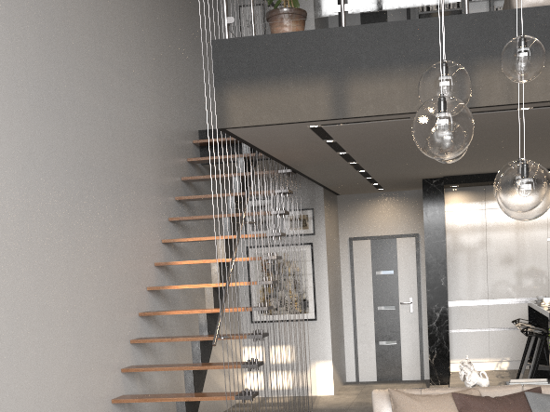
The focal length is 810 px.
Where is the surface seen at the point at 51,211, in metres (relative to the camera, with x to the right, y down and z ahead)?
(-1.58, 0.05, 5.98)

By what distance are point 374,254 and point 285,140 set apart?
5.10m

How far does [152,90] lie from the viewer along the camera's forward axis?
8226 millimetres

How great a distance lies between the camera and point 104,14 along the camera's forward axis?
24.0 feet

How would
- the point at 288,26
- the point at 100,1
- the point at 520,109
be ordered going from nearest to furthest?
the point at 520,109 < the point at 288,26 < the point at 100,1

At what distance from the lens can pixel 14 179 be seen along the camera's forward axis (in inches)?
218

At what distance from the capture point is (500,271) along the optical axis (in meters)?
10.0

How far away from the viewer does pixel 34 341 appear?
552 cm

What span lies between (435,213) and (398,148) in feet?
9.15

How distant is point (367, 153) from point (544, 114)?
1.95m

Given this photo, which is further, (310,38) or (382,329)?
(382,329)

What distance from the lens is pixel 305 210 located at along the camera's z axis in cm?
1049

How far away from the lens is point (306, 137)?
257 inches

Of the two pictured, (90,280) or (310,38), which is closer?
(310,38)

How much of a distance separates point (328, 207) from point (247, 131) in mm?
4800

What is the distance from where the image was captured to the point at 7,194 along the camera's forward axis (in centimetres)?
544

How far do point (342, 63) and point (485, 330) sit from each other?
5.36 m

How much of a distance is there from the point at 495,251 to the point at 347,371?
2825 millimetres

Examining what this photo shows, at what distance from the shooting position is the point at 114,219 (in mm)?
7020

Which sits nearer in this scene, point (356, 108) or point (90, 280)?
point (356, 108)

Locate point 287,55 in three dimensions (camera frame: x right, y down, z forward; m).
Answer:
(0.09, -1.01, 5.92)

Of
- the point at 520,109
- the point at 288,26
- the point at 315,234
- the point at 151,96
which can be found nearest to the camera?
the point at 520,109

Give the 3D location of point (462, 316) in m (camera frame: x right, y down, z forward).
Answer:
(2.36, 1.37, 10.11)
